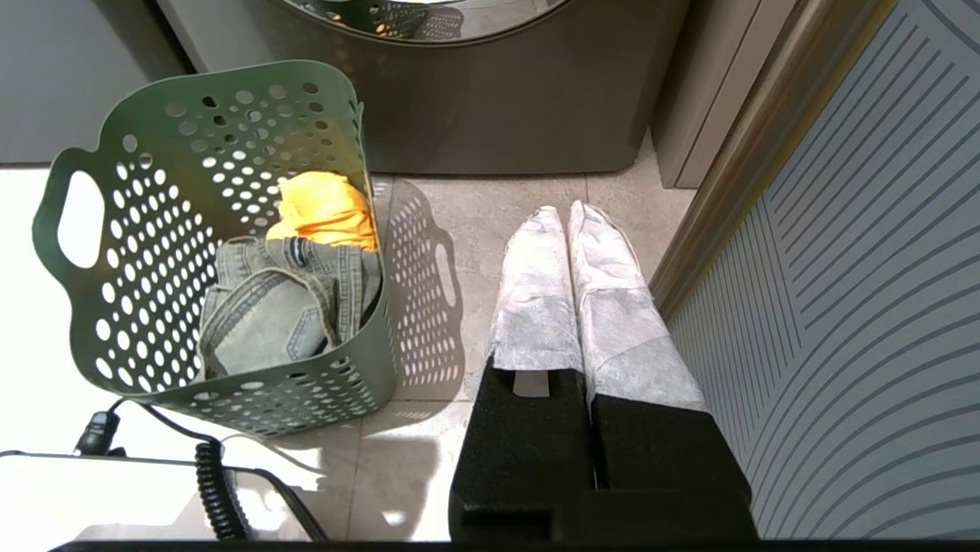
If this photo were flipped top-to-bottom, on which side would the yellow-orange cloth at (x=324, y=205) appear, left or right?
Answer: left
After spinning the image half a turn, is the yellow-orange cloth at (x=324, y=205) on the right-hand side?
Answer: yes
